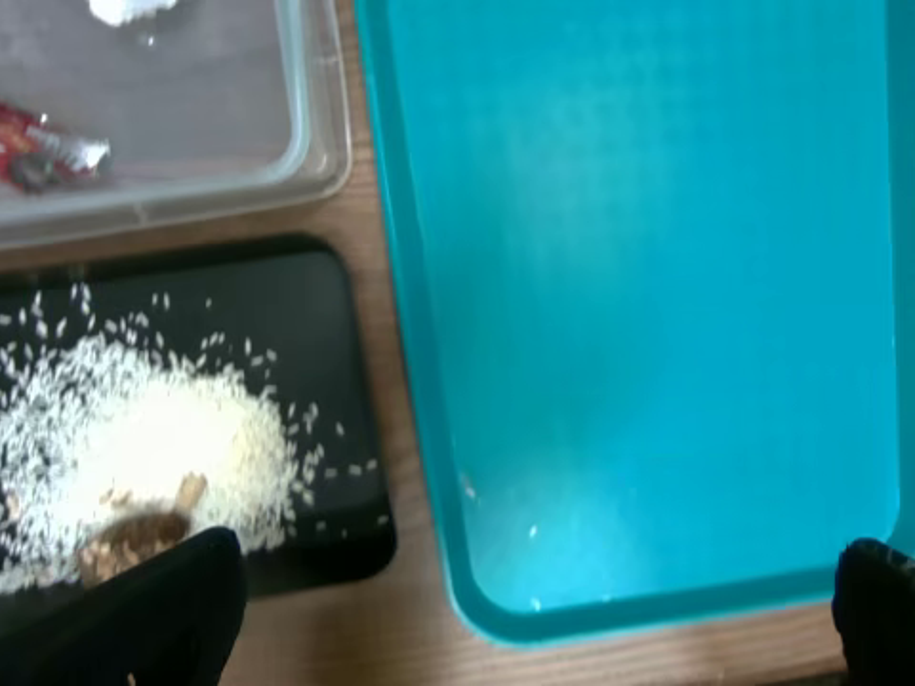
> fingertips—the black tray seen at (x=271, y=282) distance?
~29.0 centimeters.
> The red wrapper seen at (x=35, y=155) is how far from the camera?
~31.7 centimeters.
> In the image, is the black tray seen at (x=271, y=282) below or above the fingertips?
Above.
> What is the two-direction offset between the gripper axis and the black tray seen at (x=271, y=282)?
14.8 centimeters left / 4.6 centimeters down.
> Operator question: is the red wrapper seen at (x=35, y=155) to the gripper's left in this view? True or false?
True.
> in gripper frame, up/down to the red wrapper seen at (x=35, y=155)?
2.0 centimeters up.
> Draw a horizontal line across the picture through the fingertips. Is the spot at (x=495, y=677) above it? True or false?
False.
